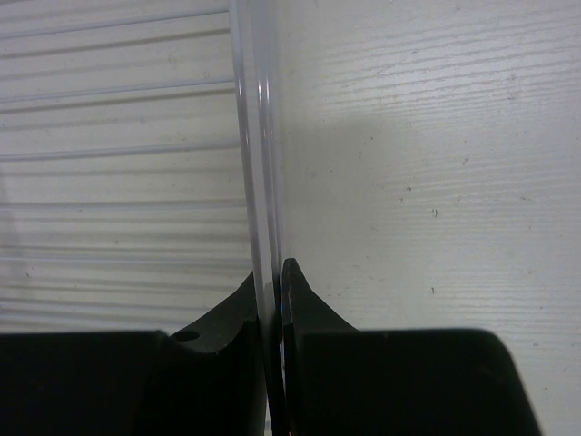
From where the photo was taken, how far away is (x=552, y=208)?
17.6cm

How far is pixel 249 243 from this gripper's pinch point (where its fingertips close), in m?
0.066

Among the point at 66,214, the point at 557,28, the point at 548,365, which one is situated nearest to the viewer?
the point at 557,28

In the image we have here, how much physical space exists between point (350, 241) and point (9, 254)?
0.771 feet

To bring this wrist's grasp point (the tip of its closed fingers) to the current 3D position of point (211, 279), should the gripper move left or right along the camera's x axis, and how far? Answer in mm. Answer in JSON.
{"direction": "left", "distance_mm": 45}

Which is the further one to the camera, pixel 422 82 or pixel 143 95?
pixel 143 95

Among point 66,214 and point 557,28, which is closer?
point 557,28

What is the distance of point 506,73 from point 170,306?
22.9 cm

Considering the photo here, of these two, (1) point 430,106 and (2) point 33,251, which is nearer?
(1) point 430,106

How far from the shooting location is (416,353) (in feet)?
0.105

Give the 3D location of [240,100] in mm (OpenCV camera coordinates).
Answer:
(-28, -64, 192)

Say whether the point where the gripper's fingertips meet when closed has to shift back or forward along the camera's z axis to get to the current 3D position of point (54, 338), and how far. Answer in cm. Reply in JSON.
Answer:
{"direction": "back", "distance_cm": 11.5}

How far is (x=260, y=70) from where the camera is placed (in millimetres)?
187

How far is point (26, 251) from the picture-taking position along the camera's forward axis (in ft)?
0.800

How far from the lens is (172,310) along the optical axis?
0.768 ft

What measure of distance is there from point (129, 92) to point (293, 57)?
0.096 meters

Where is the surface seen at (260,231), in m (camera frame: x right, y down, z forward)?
(-0.018, 0.006, 0.210)

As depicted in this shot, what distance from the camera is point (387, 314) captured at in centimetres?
20.7

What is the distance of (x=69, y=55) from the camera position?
0.203 metres

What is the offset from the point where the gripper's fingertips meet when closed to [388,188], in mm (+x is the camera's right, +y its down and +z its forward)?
(56, -36, 40)

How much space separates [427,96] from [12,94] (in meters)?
0.240

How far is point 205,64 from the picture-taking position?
0.190 m

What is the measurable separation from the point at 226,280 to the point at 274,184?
0.220ft

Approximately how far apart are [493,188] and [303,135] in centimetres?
10.0

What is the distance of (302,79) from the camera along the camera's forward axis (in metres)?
0.183

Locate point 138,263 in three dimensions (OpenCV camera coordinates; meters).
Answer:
(-0.099, 0.028, 0.230)

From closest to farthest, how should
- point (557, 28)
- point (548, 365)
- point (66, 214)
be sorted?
point (557, 28), point (548, 365), point (66, 214)
